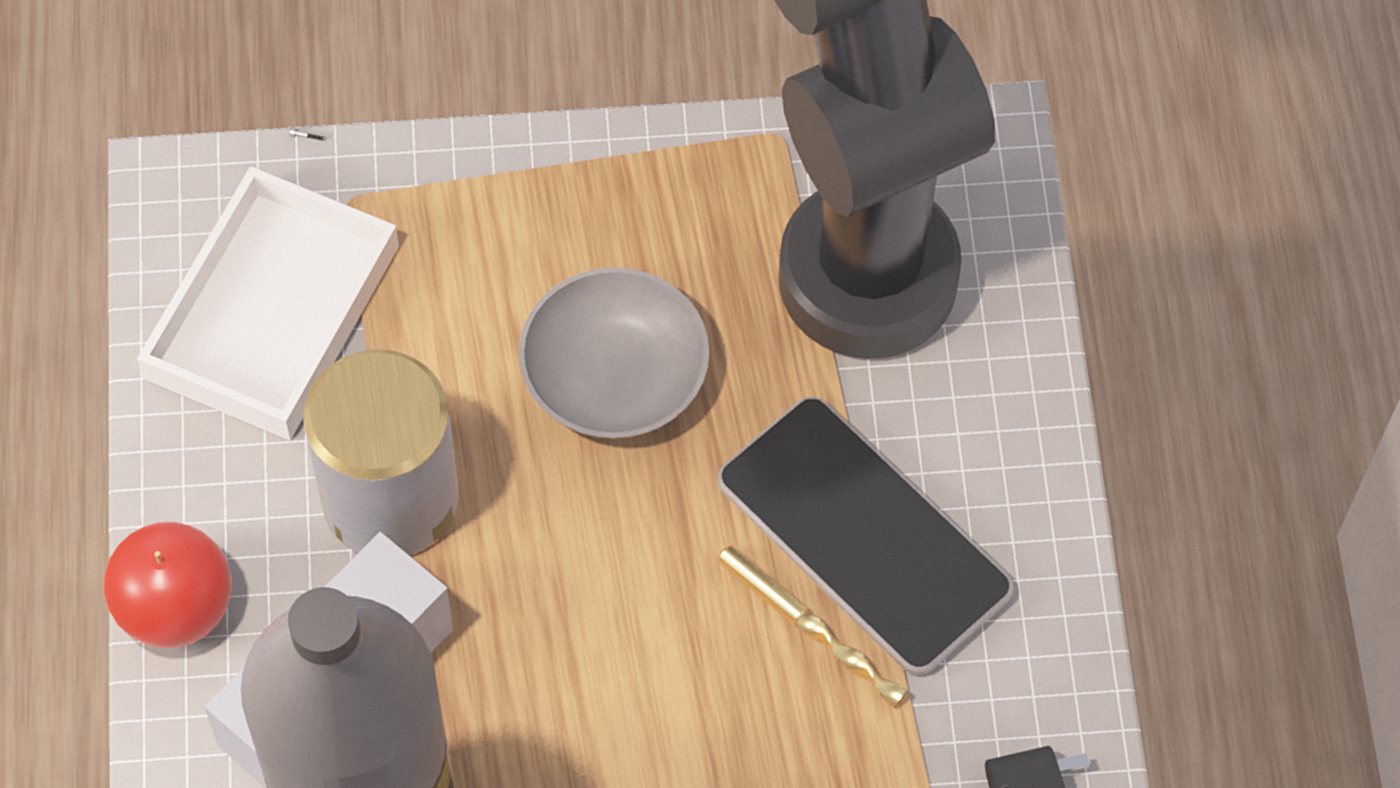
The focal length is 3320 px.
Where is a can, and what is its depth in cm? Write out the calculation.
Pixel: (382, 450)
Edges: (312, 463), (452, 444)
Apparent size = √((452 - 312)² + (463 - 444)²) = 141 px
Actual size ≈ 7.2 cm
Distance from the camera = focal length · actual size / apparent size = 3320 · 7.2 / 141 = 169.5 cm
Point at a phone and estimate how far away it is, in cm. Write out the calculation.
Pixel: (865, 535)
Edges: (761, 432), (969, 635)
Apparent size = √((969 - 761)² + (635 - 432)²) = 291 px
Actual size ≈ 16.0 cm
Distance from the camera = focal length · actual size / apparent size = 3320 · 16.0 / 291 = 182.5 cm
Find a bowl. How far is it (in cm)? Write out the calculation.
Pixel: (613, 352)
Edges: (519, 353), (708, 353)
Apparent size = 708 - 519 = 189 px
Actual size ≈ 10.3 cm
Distance from the camera = focal length · actual size / apparent size = 3320 · 10.3 / 189 = 180.9 cm
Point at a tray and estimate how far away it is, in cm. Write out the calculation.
Pixel: (268, 302)
Edges: (209, 406), (326, 198)
Apparent size = √((326 - 209)² + (406 - 198)²) = 239 px
Actual size ≈ 13.7 cm
Distance from the camera = focal length · actual size / apparent size = 3320 · 13.7 / 239 = 190.3 cm
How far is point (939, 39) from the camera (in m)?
1.670
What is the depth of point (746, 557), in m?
1.771
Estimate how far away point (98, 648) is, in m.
2.540
